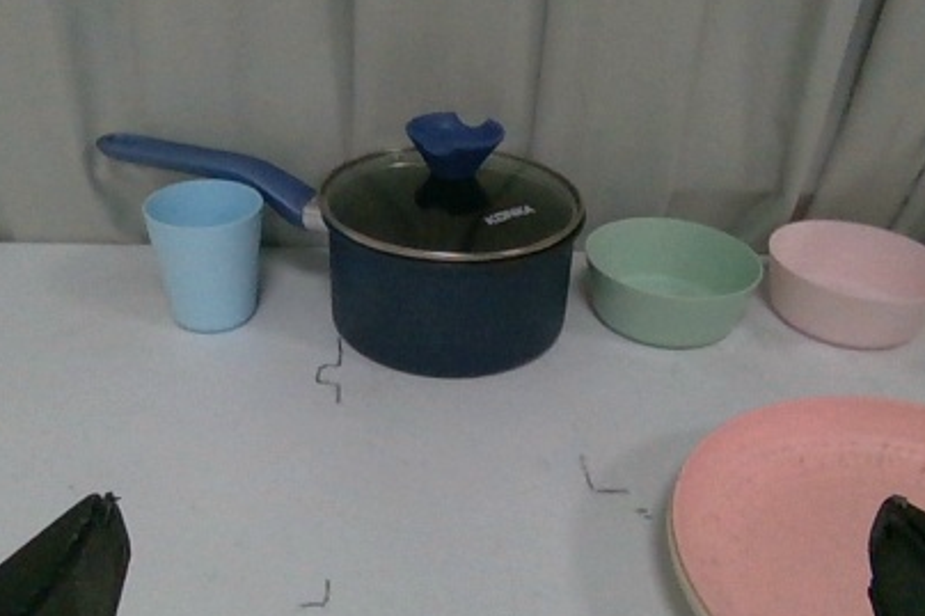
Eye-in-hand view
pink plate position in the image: column 809, row 539
